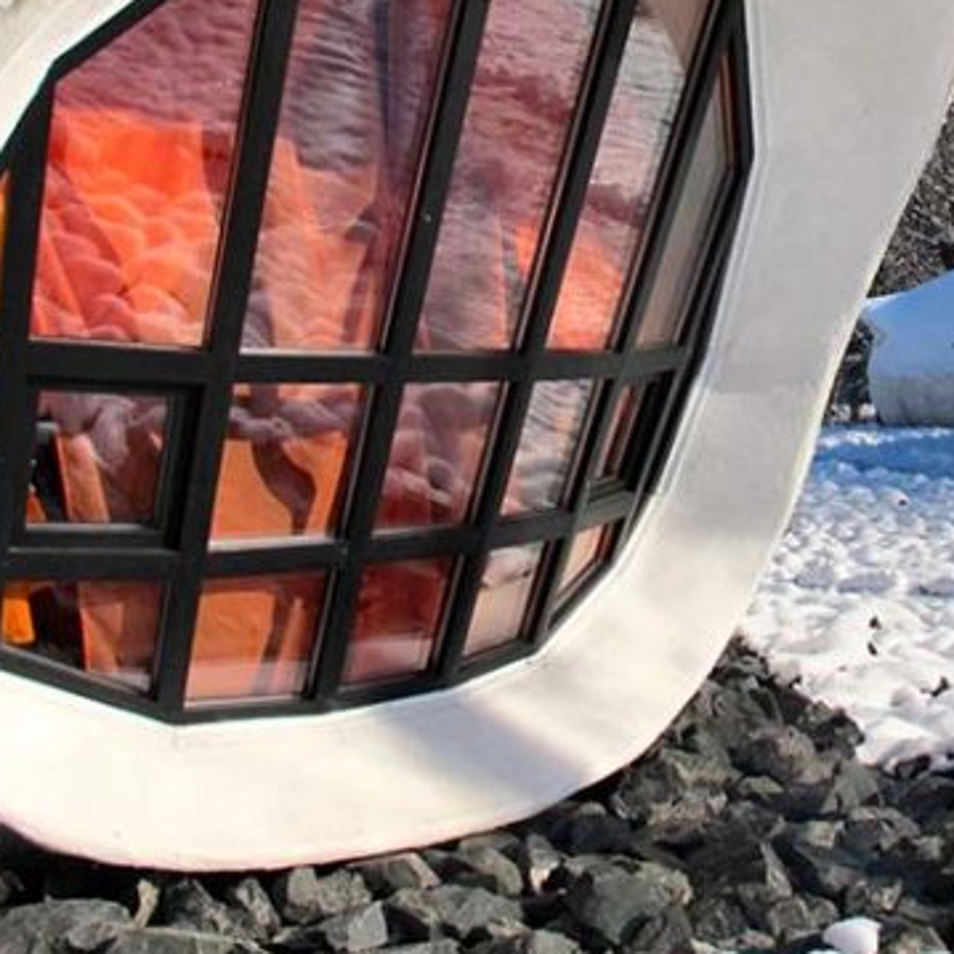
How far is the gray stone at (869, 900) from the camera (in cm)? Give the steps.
Edges: (843, 898), (902, 898)
Real size ≈ 9.2 cm
Apparent size = 902 - 843 = 59 px
Focal length ≈ 1340 px
Distance from the camera = focal length · real size / apparent size = 1340 · 9.2 / 59 = 208.9 cm
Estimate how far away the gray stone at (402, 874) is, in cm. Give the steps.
Edges: (354, 864), (441, 881)
Real size ≈ 13.8 cm
Apparent size = √((441 - 354)² + (881 - 864)²) = 89 px
Distance from the camera = focal length · real size / apparent size = 1340 · 13.8 / 89 = 207.8 cm
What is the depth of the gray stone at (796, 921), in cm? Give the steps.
Edges: (766, 925), (836, 910)
Real size ≈ 10.7 cm
Apparent size = √((836 - 766)² + (925 - 910)²) = 72 px
Distance from the camera = focal length · real size / apparent size = 1340 · 10.7 / 72 = 199.1 cm
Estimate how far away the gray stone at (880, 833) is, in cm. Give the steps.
Edges: (839, 832), (921, 832)
Real size ≈ 14.4 cm
Apparent size = 921 - 839 = 82 px
Distance from the camera = focal length · real size / apparent size = 1340 · 14.4 / 82 = 235.3 cm
